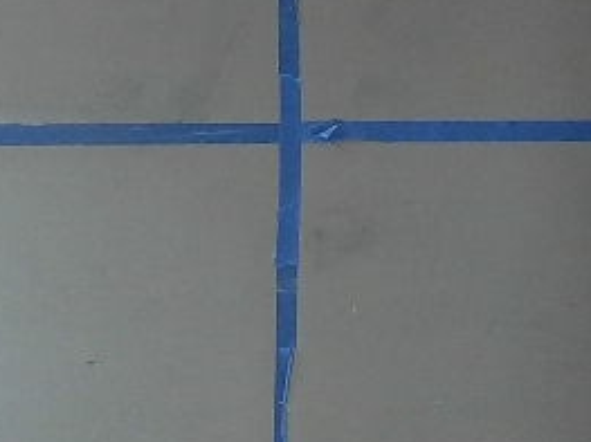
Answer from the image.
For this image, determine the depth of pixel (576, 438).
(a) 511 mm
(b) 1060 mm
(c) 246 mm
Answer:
a
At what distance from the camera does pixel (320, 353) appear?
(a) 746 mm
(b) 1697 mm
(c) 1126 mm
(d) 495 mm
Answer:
d
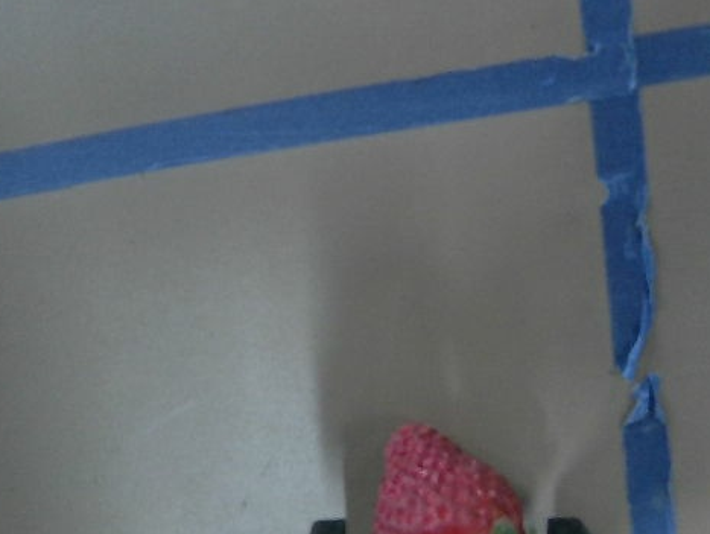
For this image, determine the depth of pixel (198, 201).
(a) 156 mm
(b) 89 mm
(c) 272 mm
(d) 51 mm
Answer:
a
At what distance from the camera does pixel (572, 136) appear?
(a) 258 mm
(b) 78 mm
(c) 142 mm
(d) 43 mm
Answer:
c
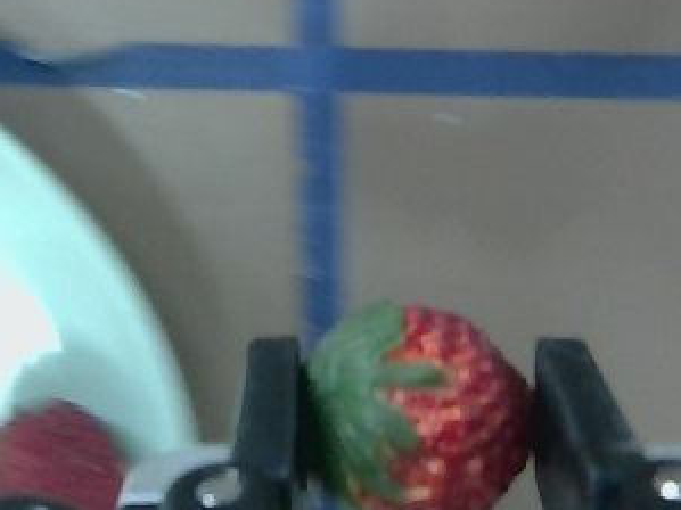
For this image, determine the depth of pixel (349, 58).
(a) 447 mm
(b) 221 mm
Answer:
b
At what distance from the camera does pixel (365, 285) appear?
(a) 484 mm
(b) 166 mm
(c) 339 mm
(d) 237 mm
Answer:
d
